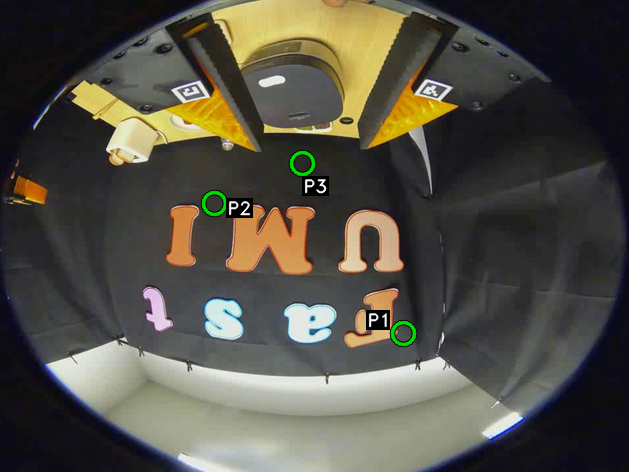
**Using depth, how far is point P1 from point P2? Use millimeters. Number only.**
1120

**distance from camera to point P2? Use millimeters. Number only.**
810

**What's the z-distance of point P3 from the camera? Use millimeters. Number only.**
852

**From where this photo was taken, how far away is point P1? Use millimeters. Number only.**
868

